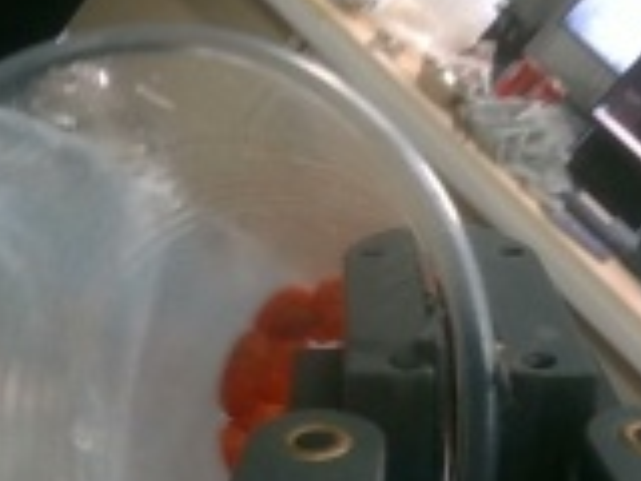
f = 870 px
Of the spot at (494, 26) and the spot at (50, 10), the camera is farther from the spot at (494, 26).
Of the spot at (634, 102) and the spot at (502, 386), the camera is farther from the spot at (634, 102).
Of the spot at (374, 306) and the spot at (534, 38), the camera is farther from the spot at (534, 38).
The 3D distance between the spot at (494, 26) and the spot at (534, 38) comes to 203.4 centimetres.
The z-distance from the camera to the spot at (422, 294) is 9.2 centimetres.
